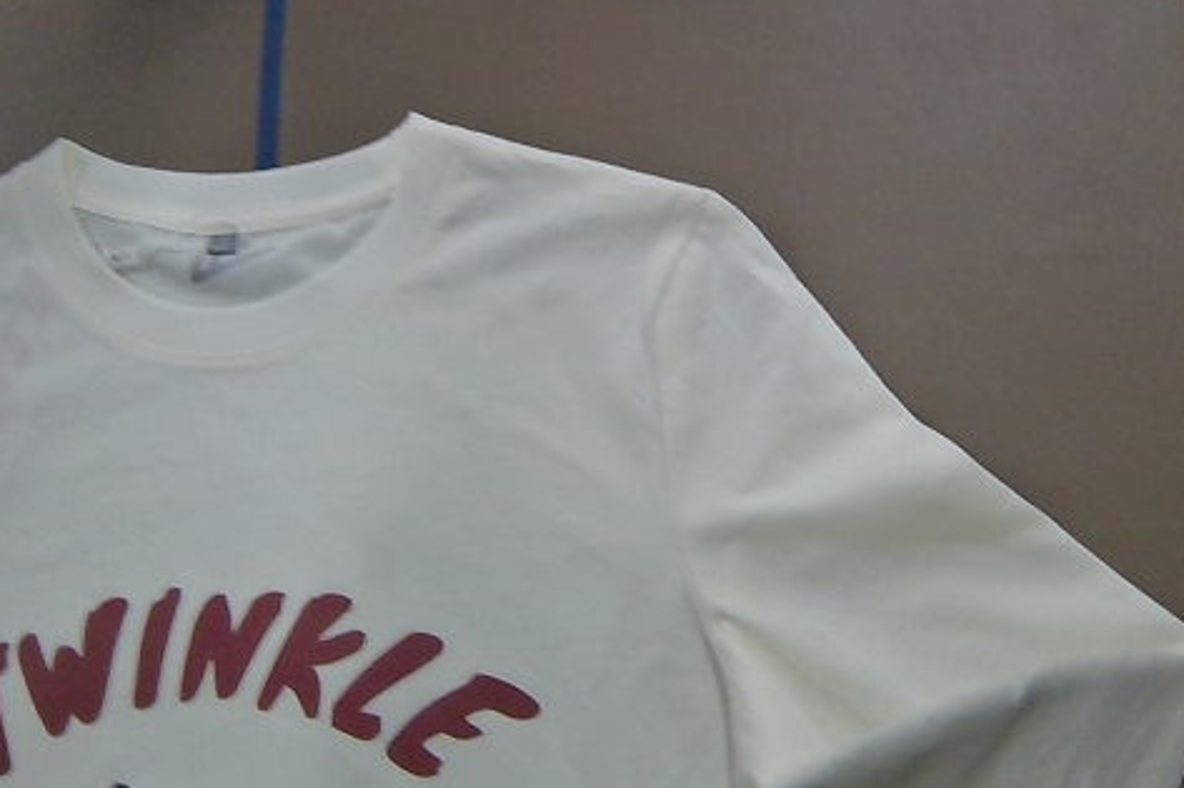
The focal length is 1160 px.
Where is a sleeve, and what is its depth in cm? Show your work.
Pixel: (839, 554)
Edges: (732, 743), (983, 467)
Apparent size = √((983 - 732)² + (743 - 467)²) = 373 px
Actual size ≈ 13.6 cm
Distance from the camera = focal length × actual size / apparent size = 1160 × 13.6 / 373 = 42.3 cm
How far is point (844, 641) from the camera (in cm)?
42.1
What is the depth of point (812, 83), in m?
0.485
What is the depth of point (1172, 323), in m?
0.436
